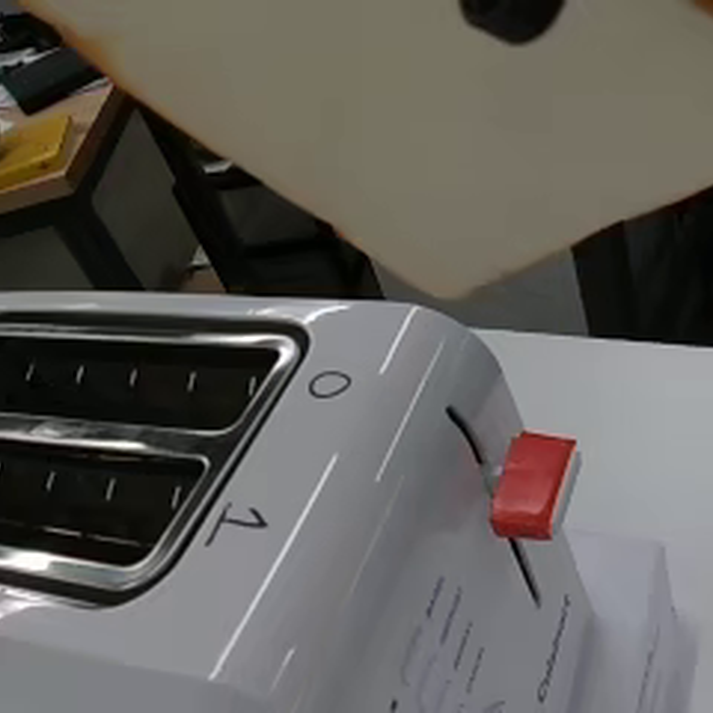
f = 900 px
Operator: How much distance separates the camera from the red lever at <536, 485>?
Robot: 27.9cm
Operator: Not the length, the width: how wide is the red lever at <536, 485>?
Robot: 2.1cm
